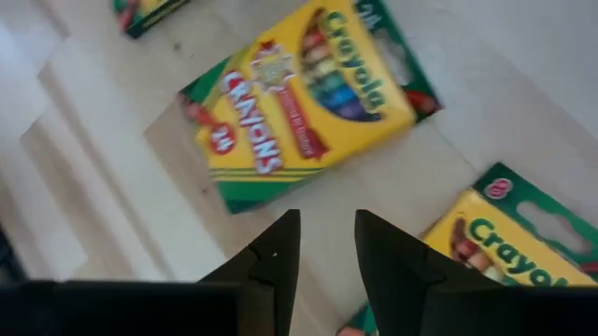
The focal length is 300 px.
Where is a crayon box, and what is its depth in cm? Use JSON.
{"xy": [300, 101], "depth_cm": 13.8}
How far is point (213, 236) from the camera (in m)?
0.180
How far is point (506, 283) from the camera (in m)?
0.128
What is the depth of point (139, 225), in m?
0.195
